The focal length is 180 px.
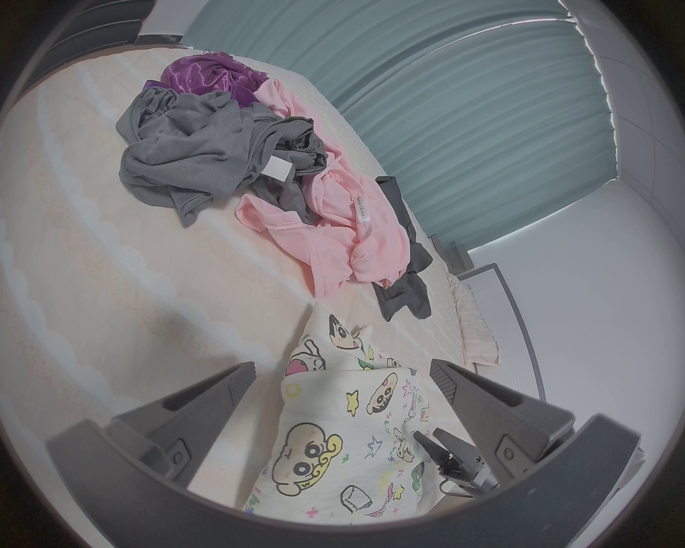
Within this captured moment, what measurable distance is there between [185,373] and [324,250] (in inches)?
6.49

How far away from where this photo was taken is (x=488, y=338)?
100.9 cm

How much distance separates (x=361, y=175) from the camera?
1.100 feet

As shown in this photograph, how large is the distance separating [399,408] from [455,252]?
193.7 centimetres

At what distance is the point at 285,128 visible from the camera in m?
0.151

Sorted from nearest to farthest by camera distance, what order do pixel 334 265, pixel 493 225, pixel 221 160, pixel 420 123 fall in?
1. pixel 221 160
2. pixel 334 265
3. pixel 420 123
4. pixel 493 225

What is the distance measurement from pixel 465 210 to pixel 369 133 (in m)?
1.047

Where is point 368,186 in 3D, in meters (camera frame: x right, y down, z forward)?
(0.049, -0.164, 0.324)

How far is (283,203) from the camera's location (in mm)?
192

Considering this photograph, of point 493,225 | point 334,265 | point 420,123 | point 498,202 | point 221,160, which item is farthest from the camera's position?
point 493,225

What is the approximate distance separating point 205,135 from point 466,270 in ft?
6.443

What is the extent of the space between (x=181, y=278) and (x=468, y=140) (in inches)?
66.23

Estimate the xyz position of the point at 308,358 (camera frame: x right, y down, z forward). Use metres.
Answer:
(-0.025, 0.063, 0.131)

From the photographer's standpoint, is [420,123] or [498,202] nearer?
[420,123]

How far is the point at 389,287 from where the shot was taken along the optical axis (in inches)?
13.07

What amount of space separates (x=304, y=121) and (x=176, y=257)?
18.3 cm

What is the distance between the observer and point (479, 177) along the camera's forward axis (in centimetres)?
117.4

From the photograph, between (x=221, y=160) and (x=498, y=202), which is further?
(x=498, y=202)

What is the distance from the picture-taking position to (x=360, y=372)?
13.8 cm

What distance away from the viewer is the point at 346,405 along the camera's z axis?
117 mm

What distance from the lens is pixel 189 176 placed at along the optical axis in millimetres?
99

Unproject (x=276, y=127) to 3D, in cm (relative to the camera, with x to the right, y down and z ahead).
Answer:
(-6.5, -14.5, 14.7)

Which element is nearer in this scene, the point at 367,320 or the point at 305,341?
the point at 305,341
